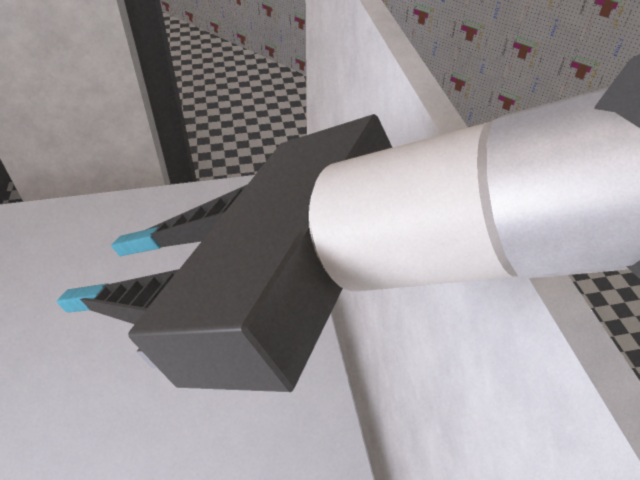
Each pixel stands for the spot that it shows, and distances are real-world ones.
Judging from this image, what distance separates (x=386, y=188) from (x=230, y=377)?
0.265ft

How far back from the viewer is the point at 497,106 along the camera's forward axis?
185.8 centimetres

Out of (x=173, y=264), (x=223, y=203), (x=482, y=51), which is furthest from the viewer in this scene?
(x=482, y=51)

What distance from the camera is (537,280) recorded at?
0.842ft

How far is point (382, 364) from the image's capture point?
1.936 feet

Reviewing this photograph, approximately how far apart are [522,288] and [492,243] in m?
0.127

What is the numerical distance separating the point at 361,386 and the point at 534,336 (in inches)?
19.77

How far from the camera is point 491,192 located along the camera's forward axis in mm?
146

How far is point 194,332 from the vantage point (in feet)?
0.545

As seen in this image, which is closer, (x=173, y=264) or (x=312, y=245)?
(x=312, y=245)

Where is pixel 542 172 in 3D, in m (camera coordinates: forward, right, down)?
(0.138, 0.058, -0.018)

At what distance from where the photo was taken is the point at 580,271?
152 millimetres

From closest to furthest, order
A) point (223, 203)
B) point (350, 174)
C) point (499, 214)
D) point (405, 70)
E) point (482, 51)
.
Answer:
point (499, 214), point (350, 174), point (223, 203), point (405, 70), point (482, 51)

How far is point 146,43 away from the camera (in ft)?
4.475

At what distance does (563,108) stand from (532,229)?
0.034 meters

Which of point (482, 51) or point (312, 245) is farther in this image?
point (482, 51)

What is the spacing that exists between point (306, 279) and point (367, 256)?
0.075 ft

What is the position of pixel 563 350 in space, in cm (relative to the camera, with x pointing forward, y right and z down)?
(23.6, 10.9, 4.9)

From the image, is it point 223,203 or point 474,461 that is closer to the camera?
point 223,203

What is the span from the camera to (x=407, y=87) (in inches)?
15.35

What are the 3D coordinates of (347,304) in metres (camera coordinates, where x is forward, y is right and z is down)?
(0.756, 0.039, 0.092)

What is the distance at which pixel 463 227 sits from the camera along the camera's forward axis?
15.2cm

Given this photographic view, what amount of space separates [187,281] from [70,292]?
0.120 meters
